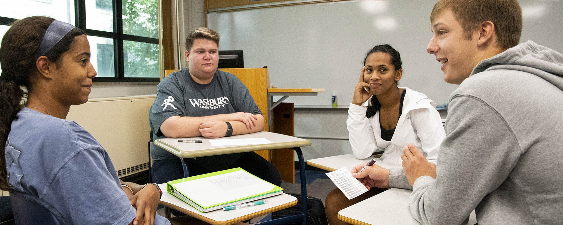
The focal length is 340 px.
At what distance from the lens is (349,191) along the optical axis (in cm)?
126

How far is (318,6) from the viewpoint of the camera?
14.0 ft

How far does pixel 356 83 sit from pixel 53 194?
369cm

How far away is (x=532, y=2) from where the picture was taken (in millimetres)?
3529

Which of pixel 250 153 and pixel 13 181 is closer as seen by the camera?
pixel 13 181

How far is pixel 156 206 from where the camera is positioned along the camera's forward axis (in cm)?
107

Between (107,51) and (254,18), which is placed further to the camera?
(254,18)

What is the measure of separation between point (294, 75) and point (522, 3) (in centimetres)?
258

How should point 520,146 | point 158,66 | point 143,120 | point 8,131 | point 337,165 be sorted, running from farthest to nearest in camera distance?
point 158,66 > point 143,120 > point 337,165 > point 8,131 > point 520,146

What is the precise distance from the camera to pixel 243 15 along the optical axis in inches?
182

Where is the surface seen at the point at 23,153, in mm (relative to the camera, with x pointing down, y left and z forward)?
(96, 595, 792)

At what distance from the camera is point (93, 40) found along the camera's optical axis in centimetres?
348

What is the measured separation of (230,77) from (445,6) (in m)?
1.78

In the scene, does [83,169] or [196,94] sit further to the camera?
[196,94]

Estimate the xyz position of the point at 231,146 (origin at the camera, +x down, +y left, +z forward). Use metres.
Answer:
(0.17, 0.24, 1.68)

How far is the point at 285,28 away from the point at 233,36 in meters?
0.77

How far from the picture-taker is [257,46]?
4605mm

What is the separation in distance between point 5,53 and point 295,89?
2.36 metres

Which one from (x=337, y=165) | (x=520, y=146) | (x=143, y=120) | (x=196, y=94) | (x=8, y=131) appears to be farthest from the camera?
(x=143, y=120)

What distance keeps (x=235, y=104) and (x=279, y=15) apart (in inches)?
91.7

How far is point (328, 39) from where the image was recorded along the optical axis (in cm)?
426

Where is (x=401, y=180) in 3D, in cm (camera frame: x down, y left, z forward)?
(25, -45, 127)

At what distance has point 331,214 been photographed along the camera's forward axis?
160cm
